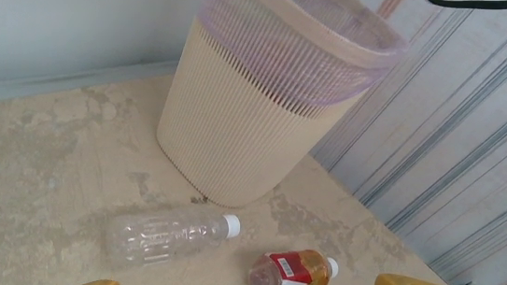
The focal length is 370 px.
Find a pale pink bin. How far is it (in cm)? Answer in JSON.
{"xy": [255, 96], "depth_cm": 41.6}
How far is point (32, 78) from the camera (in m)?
0.58
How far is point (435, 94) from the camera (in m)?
0.67
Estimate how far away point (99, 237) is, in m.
0.42
